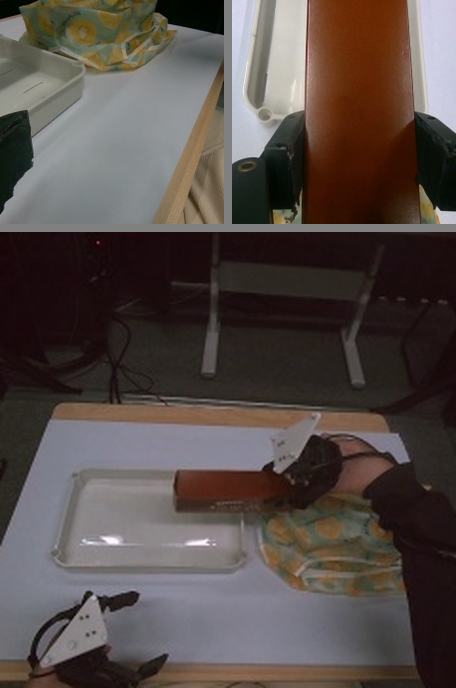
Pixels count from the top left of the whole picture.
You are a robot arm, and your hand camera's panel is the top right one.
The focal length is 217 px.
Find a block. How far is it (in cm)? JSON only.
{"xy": [358, 99], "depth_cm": 9.1}
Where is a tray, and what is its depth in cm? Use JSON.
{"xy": [253, 73], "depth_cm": 22.7}
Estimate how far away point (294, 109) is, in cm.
25.3
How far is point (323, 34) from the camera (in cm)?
9.7
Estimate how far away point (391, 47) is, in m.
0.10
